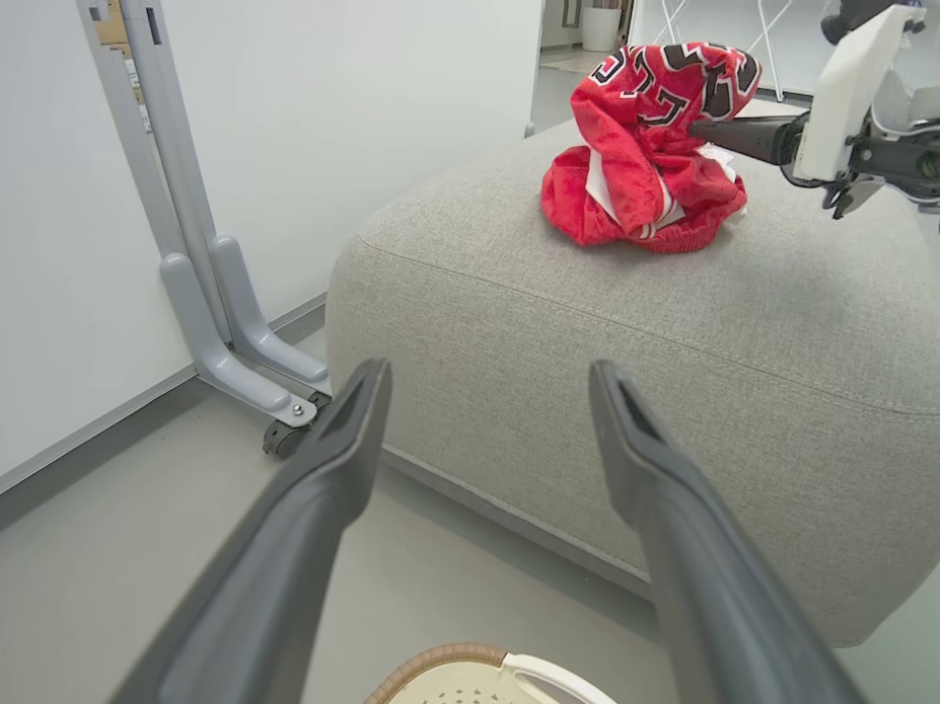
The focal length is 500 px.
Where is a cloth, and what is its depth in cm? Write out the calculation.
Pixel: (643, 188)
Endpoints: (637, 244), (661, 46)
Span in pixels = sqrt((661 - 637)^2 + (244 - 46)^2) = 199 px
Physical span ≈ 14.3 cm
Depth = focal length * physical span / span in pixels = 500 * 14.3 / 199 = 35.9 cm
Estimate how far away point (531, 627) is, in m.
0.50
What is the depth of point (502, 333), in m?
0.39
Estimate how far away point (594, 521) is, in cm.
42.3
